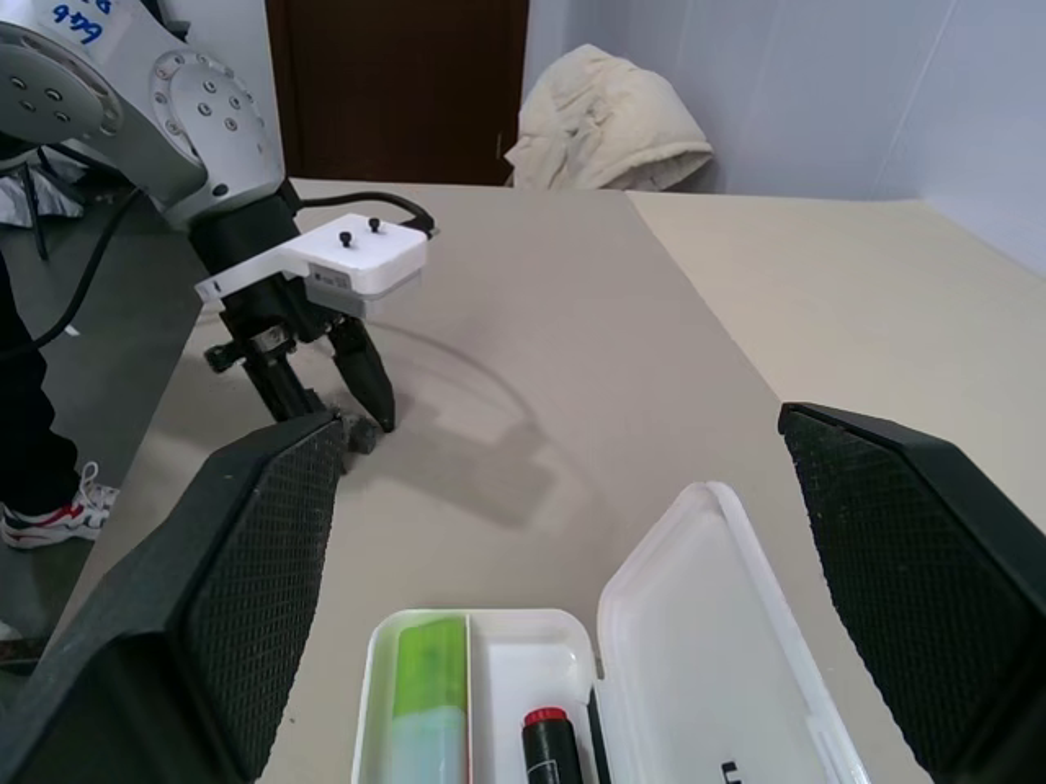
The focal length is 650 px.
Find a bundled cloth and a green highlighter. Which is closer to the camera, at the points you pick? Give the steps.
Bundled cloth: pixel (605, 123), depth ≈ 120.3 cm
Green highlighter: pixel (430, 709), depth ≈ 22.4 cm
Compare the depths: 22.4 < 120.3
Closer to the camera: green highlighter
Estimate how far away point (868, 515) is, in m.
0.079
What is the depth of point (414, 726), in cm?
22.0
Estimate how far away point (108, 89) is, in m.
0.228
